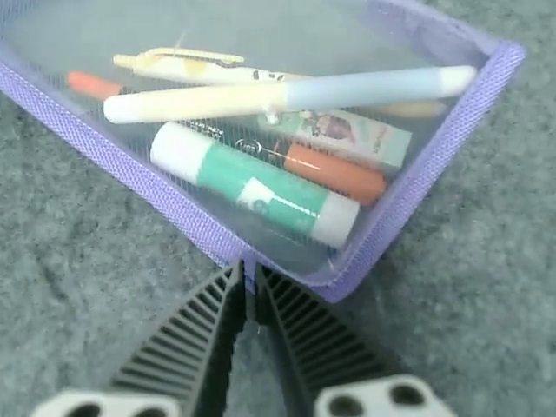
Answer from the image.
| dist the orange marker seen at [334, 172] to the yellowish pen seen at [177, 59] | 3.6 in |
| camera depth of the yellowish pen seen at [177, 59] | 7.0 in |
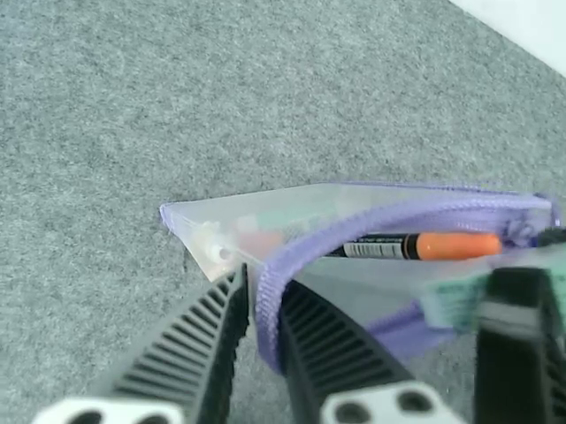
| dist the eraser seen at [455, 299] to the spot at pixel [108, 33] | 12.4 in |
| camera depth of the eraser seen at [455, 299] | 4.8 in |
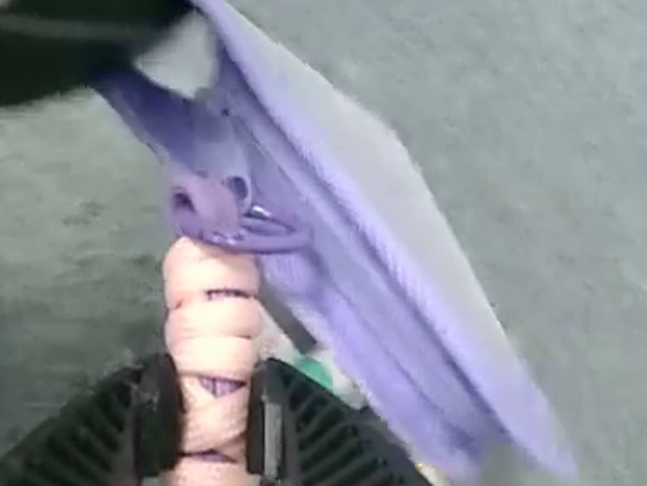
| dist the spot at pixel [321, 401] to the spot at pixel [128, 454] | 1.2 in |
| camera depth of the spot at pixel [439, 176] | 14.5 in |
